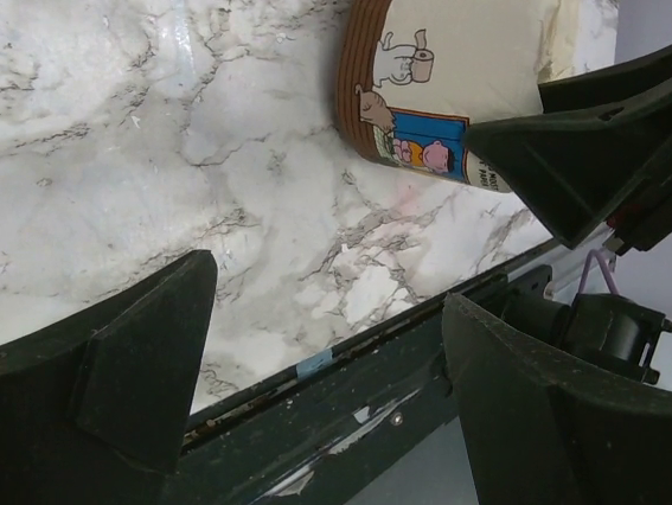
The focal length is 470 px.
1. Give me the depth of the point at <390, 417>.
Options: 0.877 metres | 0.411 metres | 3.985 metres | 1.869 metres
0.411 metres
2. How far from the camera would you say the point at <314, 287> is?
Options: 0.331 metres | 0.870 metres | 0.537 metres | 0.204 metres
0.331 metres
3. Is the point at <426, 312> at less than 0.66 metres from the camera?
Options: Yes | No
Yes
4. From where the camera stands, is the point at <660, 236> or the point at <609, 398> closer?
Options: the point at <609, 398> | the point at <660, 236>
the point at <609, 398>
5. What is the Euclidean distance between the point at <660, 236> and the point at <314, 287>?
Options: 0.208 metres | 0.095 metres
0.208 metres
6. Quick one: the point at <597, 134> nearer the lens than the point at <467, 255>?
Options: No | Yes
Yes
